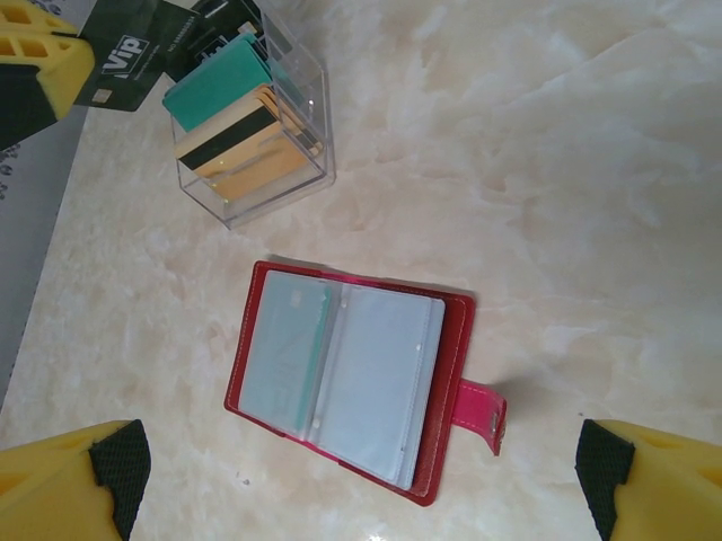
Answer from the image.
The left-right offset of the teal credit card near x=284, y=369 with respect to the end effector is 47 millimetres to the left.
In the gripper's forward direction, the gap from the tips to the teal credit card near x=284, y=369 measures 153 millimetres.
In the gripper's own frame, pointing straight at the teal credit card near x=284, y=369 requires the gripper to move down.
